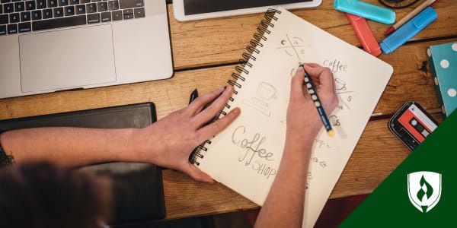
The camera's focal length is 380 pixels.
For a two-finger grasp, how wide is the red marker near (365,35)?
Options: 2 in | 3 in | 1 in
1 in
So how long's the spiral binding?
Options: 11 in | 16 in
11 in
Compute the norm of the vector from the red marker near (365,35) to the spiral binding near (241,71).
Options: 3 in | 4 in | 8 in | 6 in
8 in
